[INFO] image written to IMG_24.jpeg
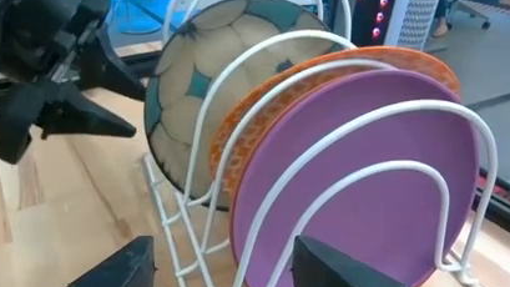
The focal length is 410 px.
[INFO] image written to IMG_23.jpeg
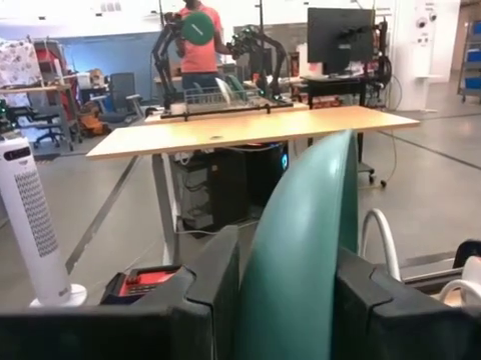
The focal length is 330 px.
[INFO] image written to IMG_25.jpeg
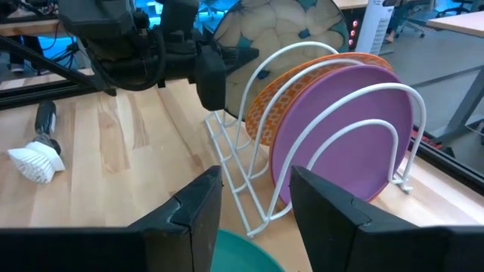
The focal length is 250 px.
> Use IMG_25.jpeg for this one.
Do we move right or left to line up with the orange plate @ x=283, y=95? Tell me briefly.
Right, no doubt.
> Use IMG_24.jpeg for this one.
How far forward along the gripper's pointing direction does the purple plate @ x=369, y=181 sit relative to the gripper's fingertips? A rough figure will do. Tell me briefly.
Around 177 millimeters forward.
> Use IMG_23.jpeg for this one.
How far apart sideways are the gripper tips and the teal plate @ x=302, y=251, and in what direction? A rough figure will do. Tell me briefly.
I'd say 5 millimeters to the right.
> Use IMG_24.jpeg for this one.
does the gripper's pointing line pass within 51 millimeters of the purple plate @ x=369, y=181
No.
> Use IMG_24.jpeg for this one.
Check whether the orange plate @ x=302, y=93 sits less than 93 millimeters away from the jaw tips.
No.
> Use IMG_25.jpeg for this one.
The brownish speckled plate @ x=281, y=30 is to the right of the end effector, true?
Yes.
